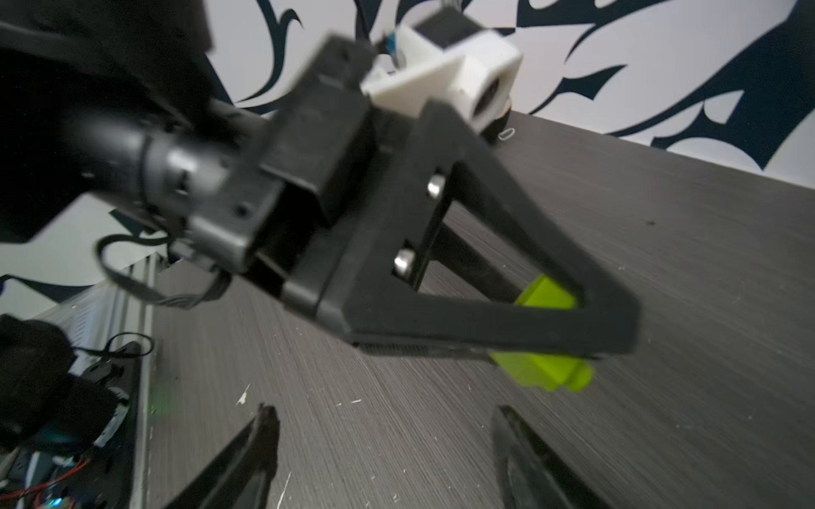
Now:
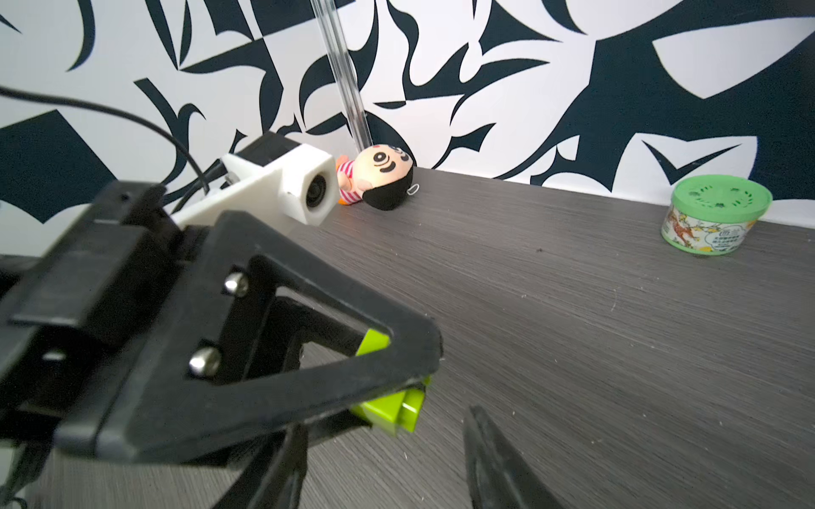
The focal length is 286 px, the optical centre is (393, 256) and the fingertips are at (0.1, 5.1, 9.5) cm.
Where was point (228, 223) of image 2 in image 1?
[435, 116]
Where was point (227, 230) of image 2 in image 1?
[434, 123]
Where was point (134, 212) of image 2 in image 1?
[356, 76]
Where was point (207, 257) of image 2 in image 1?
[414, 149]
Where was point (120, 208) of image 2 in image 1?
[343, 68]
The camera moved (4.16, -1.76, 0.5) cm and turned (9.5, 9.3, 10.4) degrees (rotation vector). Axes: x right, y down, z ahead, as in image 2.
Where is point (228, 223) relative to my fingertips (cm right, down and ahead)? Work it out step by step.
In image 1: (435, 116)
Lens distortion: small
Corrected for the turn = (435, 116) rotated by (-9.5, -9.3, -10.4) degrees = (367, 170)
Shift in x = 367 − 228 = 139 px
Pixels from centre = 367 − 393 = -26 px
Depth = (focal length × move right − pixels from centre × move ahead) / shift = (286 × 4.16 − (-26) × 0.5) / 139 = (1189.76 − (-13)) / 139 = 1202.76 / 139 = 8.7 cm
Right of the camera = (x − centre x) × depth / focal length = (228 − 393) × 8.7 / 286 = -5.0 cm
Down from the camera = (y − centre y) × depth / focal length = (223 − 256) × 8.7 / 286 = -1.0 cm
Offset = (right, down, depth) − fingertips = (-5.0, -1.0, 8.7) − (0.1, 5.1, 9.5) = (-5.1, -6.1, -0.8) cm
Would the fingertips close on that exact spot? no
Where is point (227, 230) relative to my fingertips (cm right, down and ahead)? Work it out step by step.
In image 1: (434, 123)
Lens distortion: small
Corrected for the turn = (434, 123) rotated by (-9.5, -9.3, -10.4) degrees = (367, 176)
Shift in x = 367 − 227 = 140 px
Pixels from centre = 367 − 393 = -26 px
Depth = (focal length × move right − pixels from centre × move ahead) / shift = (286 × 4.16 − (-26) × 0.5) / 140 = (1189.76 − (-13)) / 140 = 1202.76 / 140 = 8.6 cm
Right of the camera = (x − centre x) × depth / focal length = (227 − 393) × 8.6 / 286 = -5.0 cm
Down from the camera = (y − centre y) × depth / focal length = (230 − 256) × 8.6 / 286 = -0.8 cm
Offset = (right, down, depth) − fingertips = (-5.0, -0.8, 8.6) − (0.1, 5.1, 9.5) = (-5.1, -5.9, -0.9) cm
Would the fingertips close on that exact spot? no
